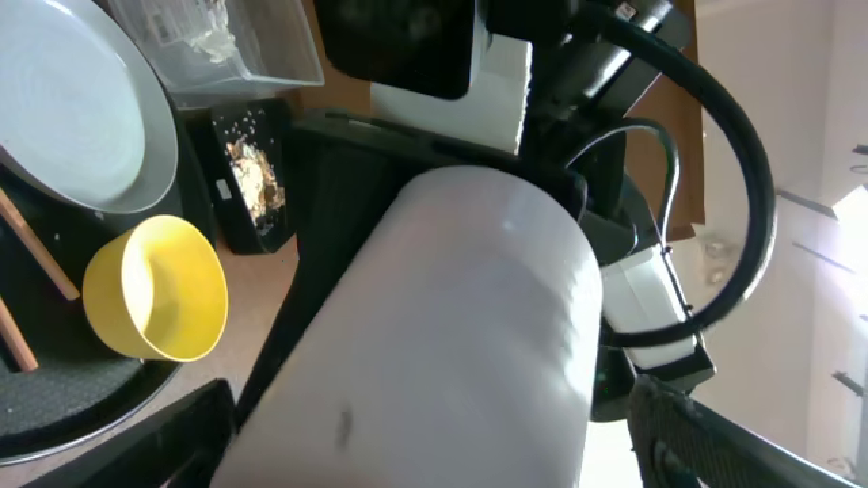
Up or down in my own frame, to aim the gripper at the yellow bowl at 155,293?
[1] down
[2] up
1
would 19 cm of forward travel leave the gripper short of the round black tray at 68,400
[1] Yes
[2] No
2
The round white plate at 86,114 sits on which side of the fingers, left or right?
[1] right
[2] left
2
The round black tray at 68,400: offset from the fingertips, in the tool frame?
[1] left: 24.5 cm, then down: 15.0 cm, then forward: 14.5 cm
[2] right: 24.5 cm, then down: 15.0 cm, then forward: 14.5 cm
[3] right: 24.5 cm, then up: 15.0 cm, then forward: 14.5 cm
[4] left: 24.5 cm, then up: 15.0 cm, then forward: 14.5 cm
1
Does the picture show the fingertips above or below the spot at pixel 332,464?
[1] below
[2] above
2
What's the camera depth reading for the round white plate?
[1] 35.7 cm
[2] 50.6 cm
1
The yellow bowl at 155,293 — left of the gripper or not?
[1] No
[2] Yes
2
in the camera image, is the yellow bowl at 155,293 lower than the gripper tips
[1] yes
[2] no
2
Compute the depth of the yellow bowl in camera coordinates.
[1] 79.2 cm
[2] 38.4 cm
2
